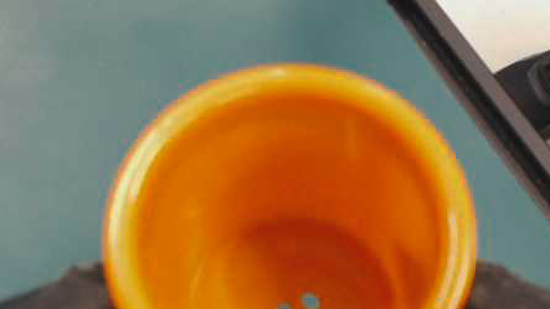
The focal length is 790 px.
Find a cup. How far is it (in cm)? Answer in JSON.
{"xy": [291, 240], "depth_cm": 17.2}
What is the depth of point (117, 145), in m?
0.22
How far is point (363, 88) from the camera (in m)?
0.14
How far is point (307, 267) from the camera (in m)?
0.17
